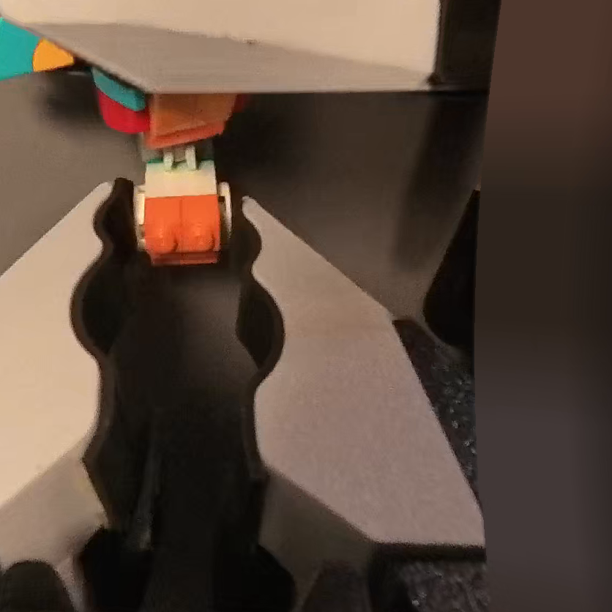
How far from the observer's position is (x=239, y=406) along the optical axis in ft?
0.619

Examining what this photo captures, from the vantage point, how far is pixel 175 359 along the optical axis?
16.7cm

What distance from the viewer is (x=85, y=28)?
0.073 metres

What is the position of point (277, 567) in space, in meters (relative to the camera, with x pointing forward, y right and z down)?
(0.208, -0.012, 0.086)

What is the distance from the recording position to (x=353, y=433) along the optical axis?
0.080 metres

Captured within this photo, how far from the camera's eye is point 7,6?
0.068 m

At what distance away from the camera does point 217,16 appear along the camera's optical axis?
7.8 cm

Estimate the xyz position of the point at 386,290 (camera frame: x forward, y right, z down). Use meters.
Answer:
(0.237, 0.028, -0.007)

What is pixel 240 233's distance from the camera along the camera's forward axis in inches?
4.75

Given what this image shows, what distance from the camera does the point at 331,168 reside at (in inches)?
8.01

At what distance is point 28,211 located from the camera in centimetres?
12.7

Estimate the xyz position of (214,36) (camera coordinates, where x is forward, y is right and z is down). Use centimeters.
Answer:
(7.9, -1.3, -3.8)
